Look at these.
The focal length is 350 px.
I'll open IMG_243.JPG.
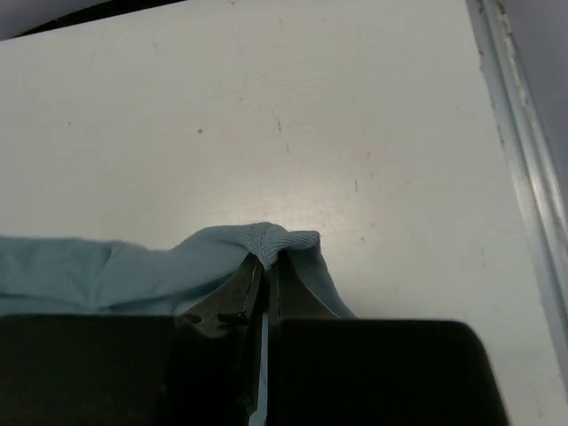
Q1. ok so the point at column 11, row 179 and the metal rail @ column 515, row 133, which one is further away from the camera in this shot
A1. Probably the point at column 11, row 179.

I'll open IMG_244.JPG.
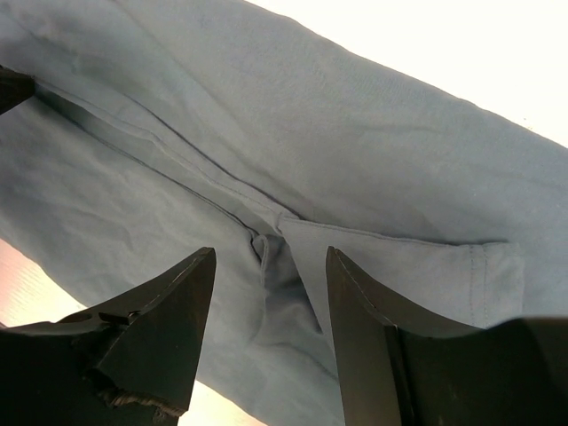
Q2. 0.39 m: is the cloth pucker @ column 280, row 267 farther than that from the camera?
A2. no

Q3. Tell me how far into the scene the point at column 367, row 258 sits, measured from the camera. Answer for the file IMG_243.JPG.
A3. It's about 0.432 m away.

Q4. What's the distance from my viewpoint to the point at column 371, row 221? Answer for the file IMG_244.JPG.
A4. Looks like 0.201 m.

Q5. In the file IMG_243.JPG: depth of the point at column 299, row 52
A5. It's 0.492 m away.

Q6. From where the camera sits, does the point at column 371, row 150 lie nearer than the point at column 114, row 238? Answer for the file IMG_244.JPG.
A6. yes

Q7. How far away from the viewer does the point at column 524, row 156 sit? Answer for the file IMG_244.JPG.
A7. Estimated at 0.173 m.

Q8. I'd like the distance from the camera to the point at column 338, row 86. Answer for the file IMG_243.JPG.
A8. Around 0.475 m.

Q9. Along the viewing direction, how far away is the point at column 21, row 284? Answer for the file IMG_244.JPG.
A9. 0.290 m, roughly.

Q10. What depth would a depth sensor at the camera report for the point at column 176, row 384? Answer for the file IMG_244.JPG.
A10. 0.099 m from the camera.

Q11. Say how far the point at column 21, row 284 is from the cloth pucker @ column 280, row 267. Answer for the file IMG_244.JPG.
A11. Around 0.233 m.

